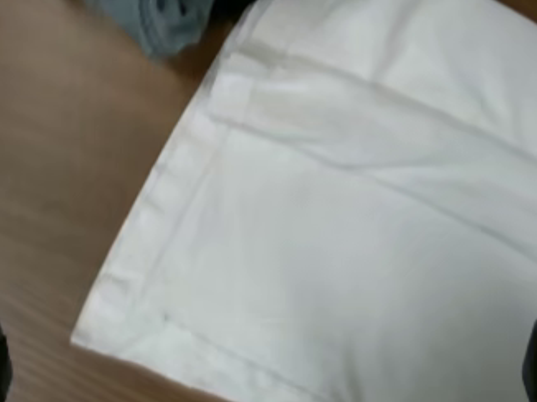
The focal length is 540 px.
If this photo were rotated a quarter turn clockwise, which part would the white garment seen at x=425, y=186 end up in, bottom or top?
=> bottom
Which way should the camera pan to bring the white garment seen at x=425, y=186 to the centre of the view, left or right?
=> right
